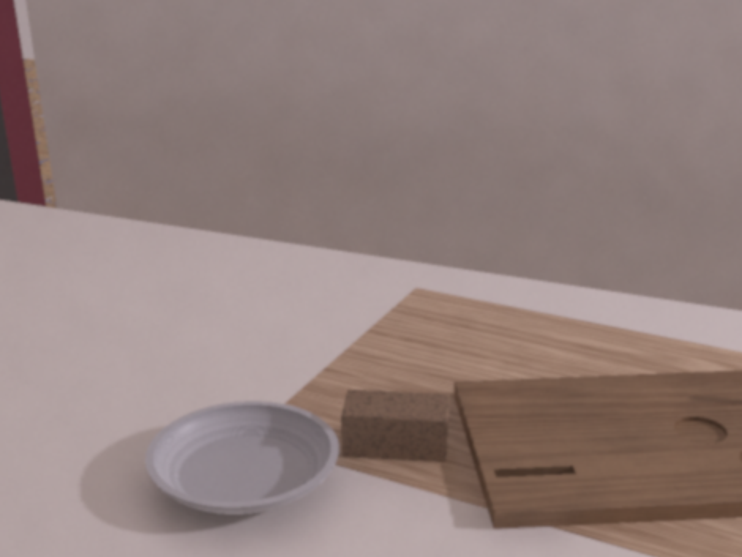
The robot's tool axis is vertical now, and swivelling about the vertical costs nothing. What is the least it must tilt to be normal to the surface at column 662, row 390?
0 deg
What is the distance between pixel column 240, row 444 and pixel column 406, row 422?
10 cm
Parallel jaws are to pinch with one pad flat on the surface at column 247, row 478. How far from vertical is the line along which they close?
0 deg
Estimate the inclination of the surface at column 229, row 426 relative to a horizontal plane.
40 deg
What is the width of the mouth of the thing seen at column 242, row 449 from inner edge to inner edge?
10 cm
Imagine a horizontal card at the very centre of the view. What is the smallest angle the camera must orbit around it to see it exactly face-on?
66 deg
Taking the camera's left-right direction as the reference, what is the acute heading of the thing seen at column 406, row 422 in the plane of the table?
6 deg
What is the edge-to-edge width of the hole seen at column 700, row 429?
3 cm
